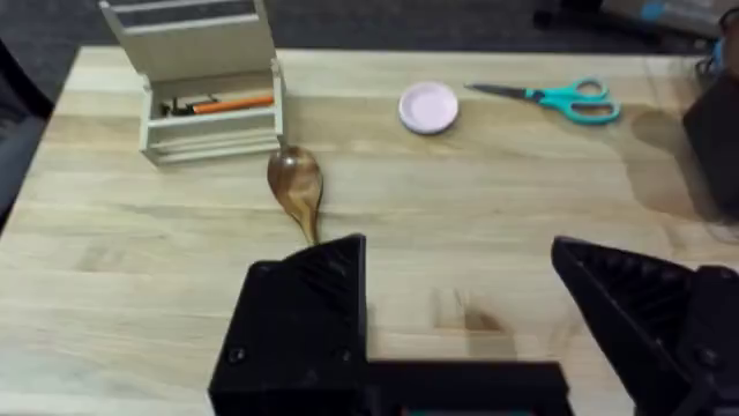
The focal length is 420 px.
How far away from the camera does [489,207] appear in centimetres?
53.3

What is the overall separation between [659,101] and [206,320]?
669 mm

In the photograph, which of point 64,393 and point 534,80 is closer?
point 64,393

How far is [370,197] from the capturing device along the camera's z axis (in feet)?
1.789

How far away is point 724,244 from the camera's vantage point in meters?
0.501

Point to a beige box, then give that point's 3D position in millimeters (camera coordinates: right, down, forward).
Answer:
(209, 93), at (-226, -172, 606)

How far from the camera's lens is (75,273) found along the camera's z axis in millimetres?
518

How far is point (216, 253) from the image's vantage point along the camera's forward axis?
521 millimetres

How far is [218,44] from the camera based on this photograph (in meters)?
0.538

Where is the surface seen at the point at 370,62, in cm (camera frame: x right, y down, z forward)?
(0.6, -22.6, 63.8)

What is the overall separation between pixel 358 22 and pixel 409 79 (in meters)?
1.361

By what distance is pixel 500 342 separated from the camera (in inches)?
18.32

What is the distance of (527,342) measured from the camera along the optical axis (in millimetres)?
464

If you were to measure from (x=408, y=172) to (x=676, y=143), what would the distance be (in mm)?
359

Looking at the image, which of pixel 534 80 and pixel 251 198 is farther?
pixel 534 80

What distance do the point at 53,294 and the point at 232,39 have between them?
38.0 cm

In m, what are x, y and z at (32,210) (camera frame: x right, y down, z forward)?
(-0.440, -0.002, 0.555)

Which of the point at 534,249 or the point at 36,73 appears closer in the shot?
the point at 534,249
